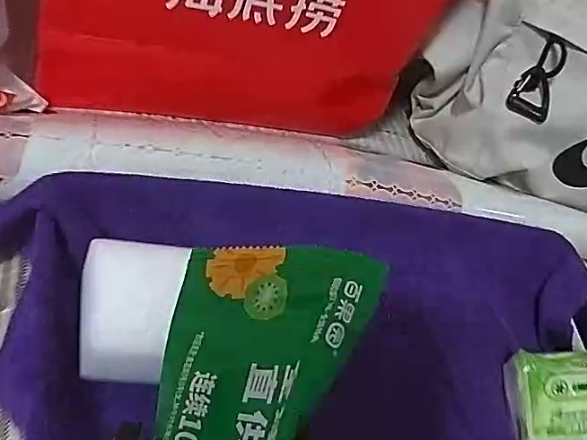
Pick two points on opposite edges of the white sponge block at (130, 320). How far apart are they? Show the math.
Real span ≈ 5.5 cm
Opposite edges: (123, 383), (139, 242)
Span in the image = √((139 - 123)² + (383 - 242)²) = 142 px
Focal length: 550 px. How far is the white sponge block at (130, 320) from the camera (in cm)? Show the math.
Depth = focal length · real span / span in the image = 550 · 5.5 / 142 = 21.3 cm
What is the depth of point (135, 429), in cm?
11.1
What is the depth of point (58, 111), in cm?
30.8
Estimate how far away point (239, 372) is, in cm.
11.6
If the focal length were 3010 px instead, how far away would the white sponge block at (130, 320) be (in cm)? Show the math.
Depth = focal length · real span / span in the image = 3010 · 5.5 / 142 = 116.6 cm
